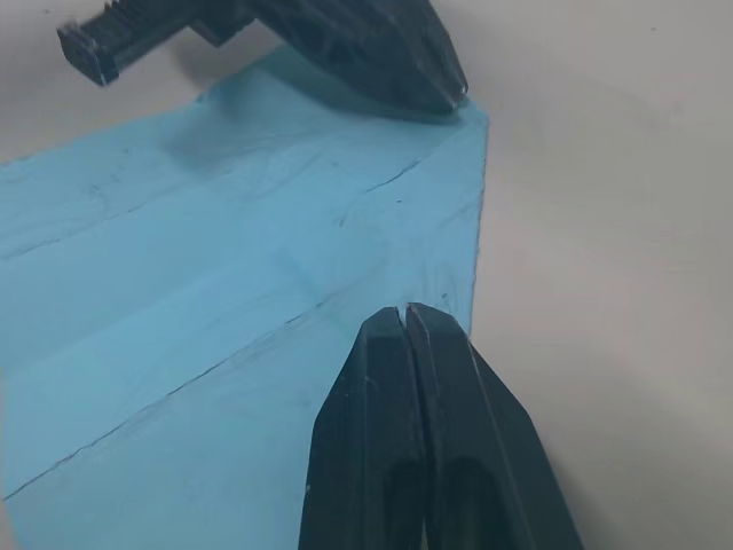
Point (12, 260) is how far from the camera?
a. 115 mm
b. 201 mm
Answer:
a
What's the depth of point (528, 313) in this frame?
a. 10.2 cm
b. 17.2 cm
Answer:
a
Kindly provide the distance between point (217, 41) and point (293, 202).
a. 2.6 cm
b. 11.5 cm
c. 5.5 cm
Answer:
c
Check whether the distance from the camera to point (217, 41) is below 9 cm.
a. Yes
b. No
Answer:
b
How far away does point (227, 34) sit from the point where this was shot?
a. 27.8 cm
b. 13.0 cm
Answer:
b
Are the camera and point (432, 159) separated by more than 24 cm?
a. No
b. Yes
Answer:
a
